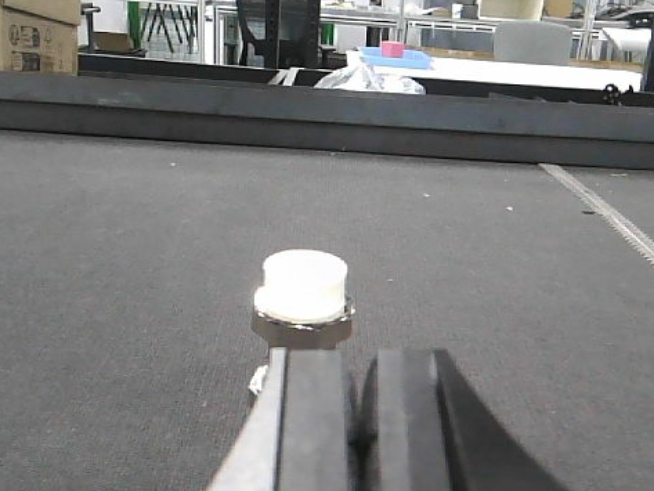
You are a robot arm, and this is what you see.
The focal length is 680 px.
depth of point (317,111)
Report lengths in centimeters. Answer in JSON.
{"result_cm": 92.6}
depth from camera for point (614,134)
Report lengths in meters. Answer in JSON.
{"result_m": 0.923}
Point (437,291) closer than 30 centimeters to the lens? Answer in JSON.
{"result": false}
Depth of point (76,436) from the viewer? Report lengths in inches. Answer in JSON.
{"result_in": 14.2}
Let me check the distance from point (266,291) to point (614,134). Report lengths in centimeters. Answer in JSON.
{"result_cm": 75.6}
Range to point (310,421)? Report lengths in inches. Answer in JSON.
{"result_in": 3.7}
